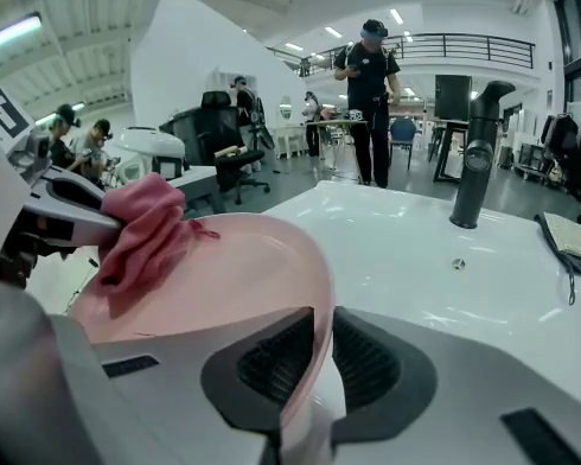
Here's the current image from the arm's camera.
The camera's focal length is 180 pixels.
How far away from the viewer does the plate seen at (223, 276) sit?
179 millimetres
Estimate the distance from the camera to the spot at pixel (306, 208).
329 millimetres
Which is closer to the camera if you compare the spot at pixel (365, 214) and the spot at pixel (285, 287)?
the spot at pixel (285, 287)
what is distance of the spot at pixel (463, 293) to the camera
150 millimetres
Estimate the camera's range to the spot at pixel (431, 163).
2465 millimetres
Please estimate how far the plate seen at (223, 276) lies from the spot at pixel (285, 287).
68 millimetres
